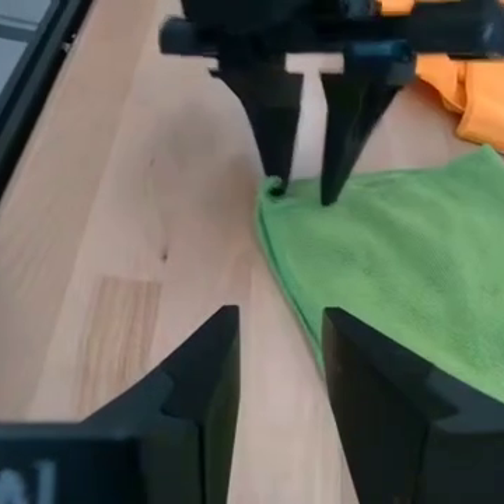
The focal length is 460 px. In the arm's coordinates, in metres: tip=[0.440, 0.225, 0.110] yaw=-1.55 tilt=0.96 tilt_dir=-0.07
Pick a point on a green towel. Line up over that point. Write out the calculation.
Green towel: at (436, 254)
Where the gripper would land: (243, 436)
Error right in the picture ≈ 0.115 m
Error up in the picture ≈ 0.109 m
Picture right, in the arm's axes = (cos(yaw), sin(yaw)) = (cos(-1.55), sin(-1.55)) = (0.021, -1.000)
Picture up, in the arm's axes = (-sin(yaw), cos(yaw)) = (1.000, 0.021)
Move = error right · picture right + error up · picture up = 0.115 · (0.021, -1.000) + 0.109 · (1.000, 0.021) = (0.111, -0.113) m
Target = tip + move = (0.440, 0.225) + (0.111, -0.113) = (0.551, 0.112) m
Distance to move = √(0.111² + (-0.113)²) = 0.158 m
Already lined up (within 0.02 m)? 0.158 ≥ 0.02, so no
